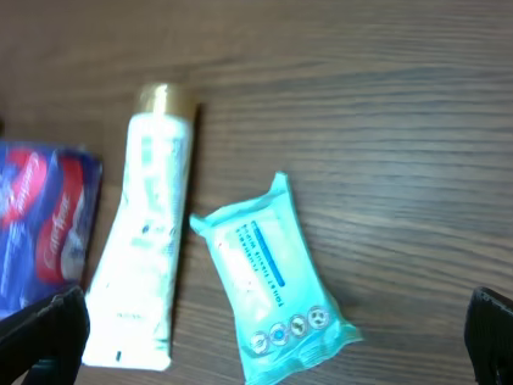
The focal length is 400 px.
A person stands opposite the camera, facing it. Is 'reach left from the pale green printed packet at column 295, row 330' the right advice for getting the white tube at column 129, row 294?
no
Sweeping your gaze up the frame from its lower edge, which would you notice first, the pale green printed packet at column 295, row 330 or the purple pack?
the pale green printed packet
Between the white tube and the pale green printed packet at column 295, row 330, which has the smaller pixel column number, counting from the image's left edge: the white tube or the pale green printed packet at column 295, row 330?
the white tube
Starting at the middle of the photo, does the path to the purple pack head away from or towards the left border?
towards
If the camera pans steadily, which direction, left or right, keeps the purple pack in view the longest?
left
